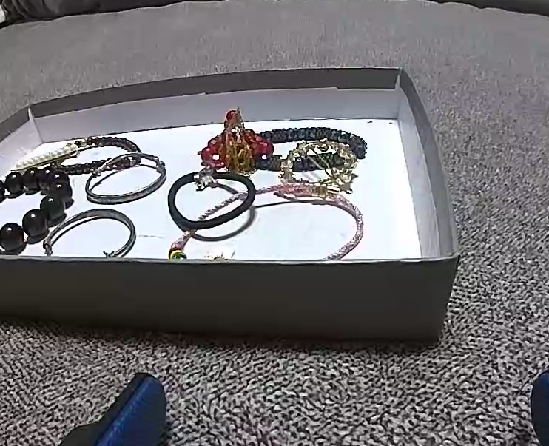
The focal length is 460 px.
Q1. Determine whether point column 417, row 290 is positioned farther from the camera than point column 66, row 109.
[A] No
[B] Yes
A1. [A] No

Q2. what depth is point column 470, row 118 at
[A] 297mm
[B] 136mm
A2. [A] 297mm

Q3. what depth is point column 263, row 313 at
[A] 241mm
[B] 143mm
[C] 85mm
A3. [B] 143mm

